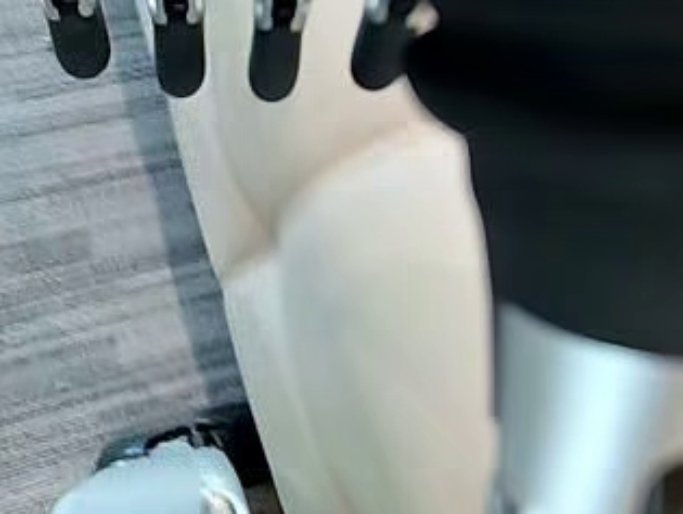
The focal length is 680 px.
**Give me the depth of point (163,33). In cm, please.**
17.7 cm

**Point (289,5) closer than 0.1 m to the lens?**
no

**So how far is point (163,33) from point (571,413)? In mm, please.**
147 mm

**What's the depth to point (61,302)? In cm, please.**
65.1 cm

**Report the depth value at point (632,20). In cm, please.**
5.0 cm

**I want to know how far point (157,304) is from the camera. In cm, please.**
67.1 cm

